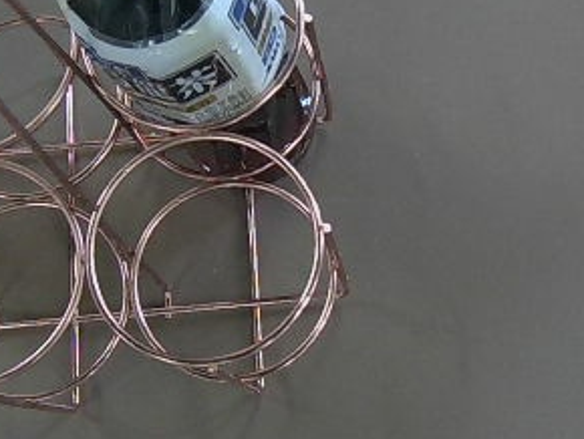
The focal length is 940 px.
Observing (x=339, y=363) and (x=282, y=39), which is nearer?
(x=282, y=39)

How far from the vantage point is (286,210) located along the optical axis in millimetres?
463

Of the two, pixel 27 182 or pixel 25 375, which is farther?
pixel 27 182

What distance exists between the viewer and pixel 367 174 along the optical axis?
463mm

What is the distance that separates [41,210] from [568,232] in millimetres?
261

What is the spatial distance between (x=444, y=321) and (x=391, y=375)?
0.036 m

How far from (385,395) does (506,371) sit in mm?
58

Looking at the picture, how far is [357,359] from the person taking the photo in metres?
0.439

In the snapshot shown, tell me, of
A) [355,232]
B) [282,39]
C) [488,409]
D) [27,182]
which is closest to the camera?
[282,39]

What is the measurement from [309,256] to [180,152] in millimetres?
79

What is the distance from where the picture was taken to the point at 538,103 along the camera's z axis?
1.516ft

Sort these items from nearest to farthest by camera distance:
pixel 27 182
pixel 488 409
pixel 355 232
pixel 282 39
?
pixel 282 39 < pixel 488 409 < pixel 355 232 < pixel 27 182

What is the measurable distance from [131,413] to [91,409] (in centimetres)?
2.0

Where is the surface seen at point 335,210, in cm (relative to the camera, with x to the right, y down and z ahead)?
(2.1, -0.4, 46.0)

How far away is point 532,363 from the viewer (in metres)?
0.428

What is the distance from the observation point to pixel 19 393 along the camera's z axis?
45.6 centimetres

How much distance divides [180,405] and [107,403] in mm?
35

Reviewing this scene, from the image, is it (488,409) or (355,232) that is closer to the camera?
(488,409)

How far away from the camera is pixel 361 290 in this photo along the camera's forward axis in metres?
0.448

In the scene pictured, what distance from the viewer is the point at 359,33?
1.587 ft

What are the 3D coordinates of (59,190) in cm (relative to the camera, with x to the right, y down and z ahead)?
(-11.6, -1.4, 47.9)

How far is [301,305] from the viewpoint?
459mm

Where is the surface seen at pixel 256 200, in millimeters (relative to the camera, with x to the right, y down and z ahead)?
(-17, -9, 467)
